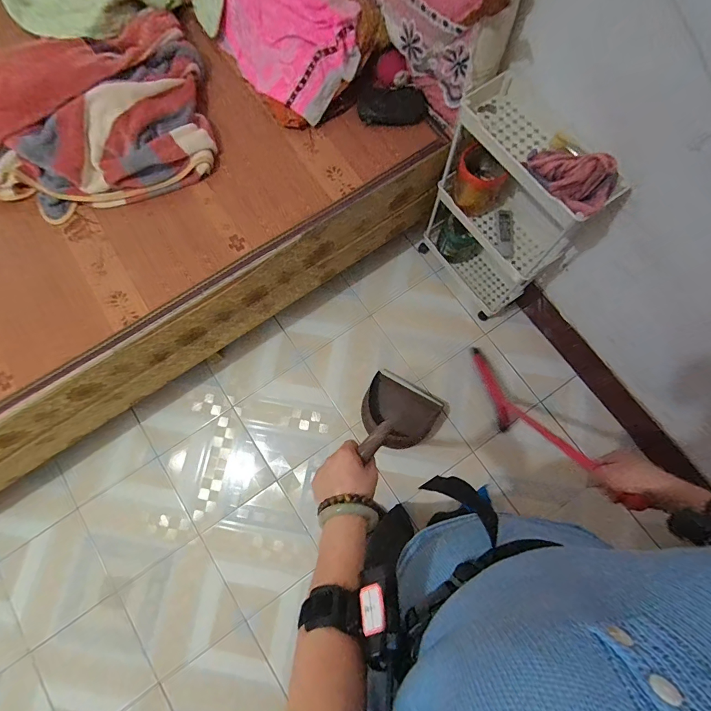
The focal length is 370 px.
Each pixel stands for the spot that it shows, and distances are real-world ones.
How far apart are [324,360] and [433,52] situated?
945 mm

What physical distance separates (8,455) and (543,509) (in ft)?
5.10

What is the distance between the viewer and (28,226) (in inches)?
40.01

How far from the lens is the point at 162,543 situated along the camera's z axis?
1.21 m

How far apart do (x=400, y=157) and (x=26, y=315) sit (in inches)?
42.10

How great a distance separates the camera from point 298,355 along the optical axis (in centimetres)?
136.9

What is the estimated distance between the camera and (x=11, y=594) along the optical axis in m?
1.20

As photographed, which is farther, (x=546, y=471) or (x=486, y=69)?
(x=546, y=471)

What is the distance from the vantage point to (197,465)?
4.235 feet

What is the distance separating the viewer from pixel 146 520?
1234mm

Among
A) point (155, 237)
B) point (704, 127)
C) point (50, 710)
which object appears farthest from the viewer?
point (50, 710)

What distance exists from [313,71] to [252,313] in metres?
0.69

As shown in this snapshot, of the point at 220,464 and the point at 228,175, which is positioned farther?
the point at 220,464

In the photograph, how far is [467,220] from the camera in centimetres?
113.1

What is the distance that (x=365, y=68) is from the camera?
1.03 meters

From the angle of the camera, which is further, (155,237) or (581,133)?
(155,237)

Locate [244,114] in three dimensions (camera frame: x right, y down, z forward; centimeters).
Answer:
(-32.7, -71.0, 109.6)

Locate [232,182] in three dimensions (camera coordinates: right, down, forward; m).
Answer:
(-0.342, -0.479, 1.035)

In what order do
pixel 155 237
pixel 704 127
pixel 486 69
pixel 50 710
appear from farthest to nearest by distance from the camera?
1. pixel 50 710
2. pixel 155 237
3. pixel 486 69
4. pixel 704 127

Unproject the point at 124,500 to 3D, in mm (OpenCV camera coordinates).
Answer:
(-773, 485, 1248)

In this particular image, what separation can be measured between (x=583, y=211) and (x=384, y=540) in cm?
109.2

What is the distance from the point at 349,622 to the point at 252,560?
1026mm

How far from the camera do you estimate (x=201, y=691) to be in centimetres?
113.0
